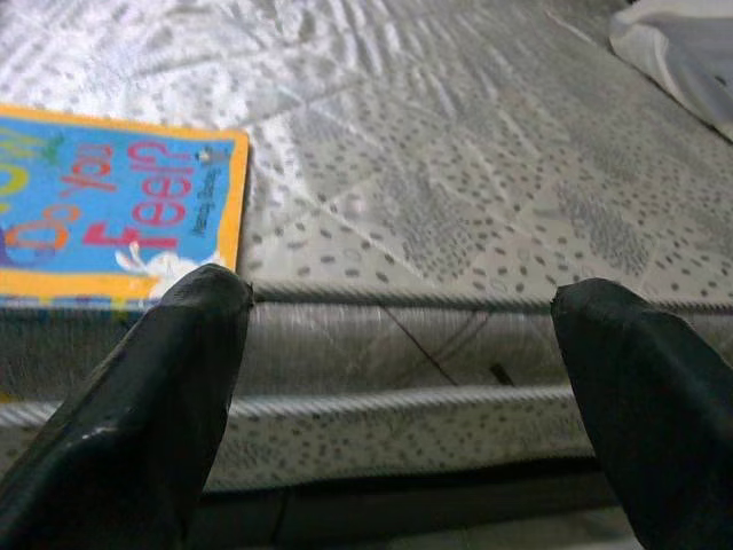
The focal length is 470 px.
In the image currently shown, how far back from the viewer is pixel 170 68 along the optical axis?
0.387m

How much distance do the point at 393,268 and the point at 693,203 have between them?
1.147 feet

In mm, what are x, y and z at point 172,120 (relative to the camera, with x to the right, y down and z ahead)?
(-142, -109, 336)

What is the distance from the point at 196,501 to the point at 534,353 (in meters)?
0.265

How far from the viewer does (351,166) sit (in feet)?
1.135

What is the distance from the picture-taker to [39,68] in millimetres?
343

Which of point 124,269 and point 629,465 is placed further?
point 124,269

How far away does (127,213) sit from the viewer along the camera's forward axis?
25.2 cm

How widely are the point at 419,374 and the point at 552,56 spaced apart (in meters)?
0.590

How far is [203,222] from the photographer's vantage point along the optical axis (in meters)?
0.261

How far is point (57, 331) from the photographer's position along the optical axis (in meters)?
0.212

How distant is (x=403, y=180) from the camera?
0.351m

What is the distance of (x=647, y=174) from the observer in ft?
1.540

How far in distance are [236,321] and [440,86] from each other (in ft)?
1.512

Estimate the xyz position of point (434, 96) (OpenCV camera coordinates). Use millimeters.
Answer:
(67, -176, 470)

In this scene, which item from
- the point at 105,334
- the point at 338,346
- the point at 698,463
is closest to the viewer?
the point at 698,463

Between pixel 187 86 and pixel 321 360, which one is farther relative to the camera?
pixel 187 86

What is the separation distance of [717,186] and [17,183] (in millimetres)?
617

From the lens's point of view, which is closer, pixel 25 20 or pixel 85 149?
pixel 85 149

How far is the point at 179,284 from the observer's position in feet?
0.302

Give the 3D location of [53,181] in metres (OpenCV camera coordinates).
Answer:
(-0.171, -0.048, 0.252)

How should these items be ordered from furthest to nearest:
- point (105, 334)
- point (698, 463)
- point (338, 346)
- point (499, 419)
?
point (499, 419)
point (338, 346)
point (105, 334)
point (698, 463)

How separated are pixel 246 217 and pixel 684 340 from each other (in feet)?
0.826
